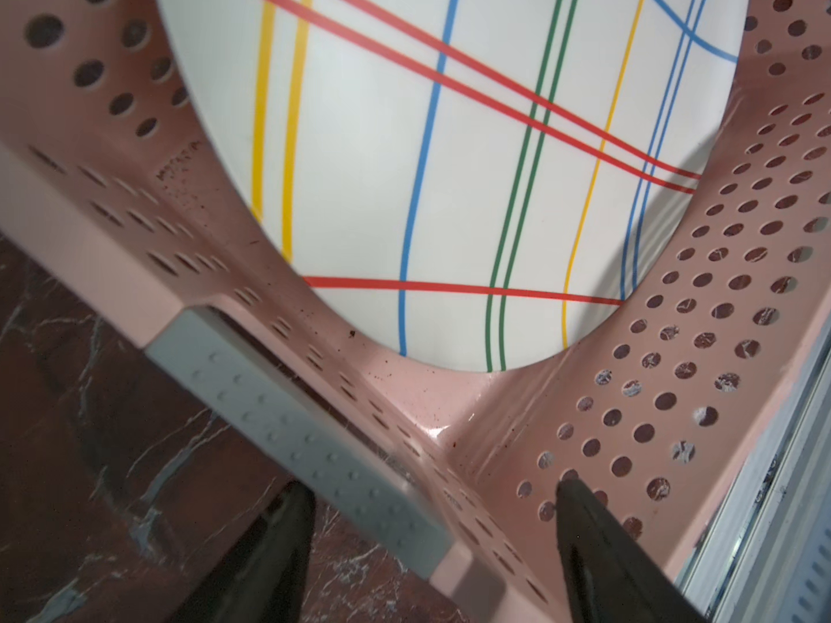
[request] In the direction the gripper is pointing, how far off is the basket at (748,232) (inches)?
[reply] 4.0
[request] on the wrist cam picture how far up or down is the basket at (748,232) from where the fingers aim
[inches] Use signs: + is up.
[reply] 1.0
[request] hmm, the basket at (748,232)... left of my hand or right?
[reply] right
